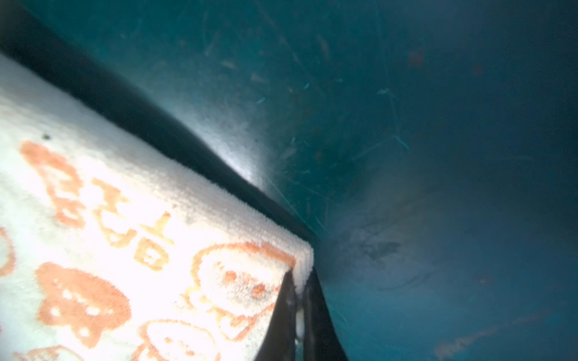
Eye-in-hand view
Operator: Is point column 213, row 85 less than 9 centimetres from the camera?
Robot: Yes.
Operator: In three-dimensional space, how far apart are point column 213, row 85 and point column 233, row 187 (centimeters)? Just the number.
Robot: 3.4
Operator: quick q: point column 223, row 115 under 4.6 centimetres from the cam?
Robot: No.
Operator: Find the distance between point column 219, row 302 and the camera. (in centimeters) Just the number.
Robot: 9.1
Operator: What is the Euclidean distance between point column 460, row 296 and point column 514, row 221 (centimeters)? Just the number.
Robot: 4.0
